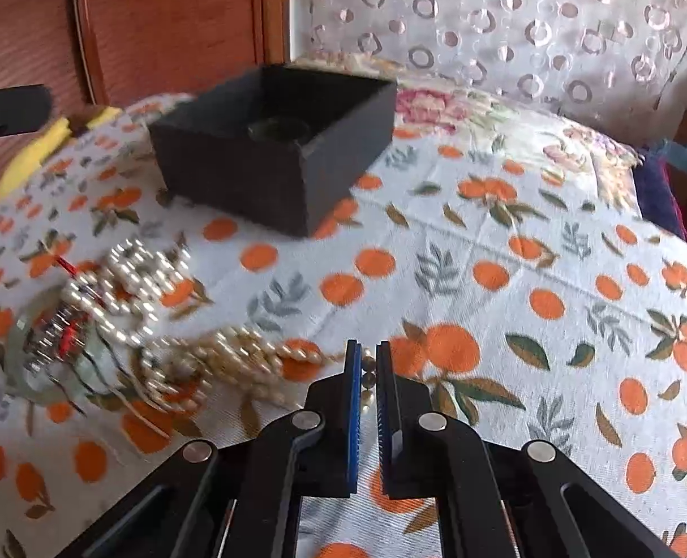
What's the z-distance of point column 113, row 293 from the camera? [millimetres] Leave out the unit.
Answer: 162
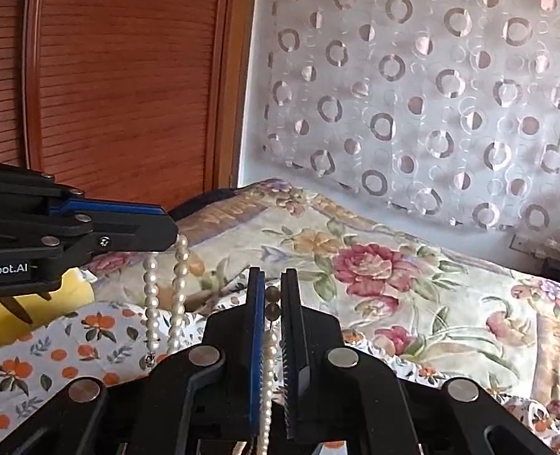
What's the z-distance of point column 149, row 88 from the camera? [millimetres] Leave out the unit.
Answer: 1044
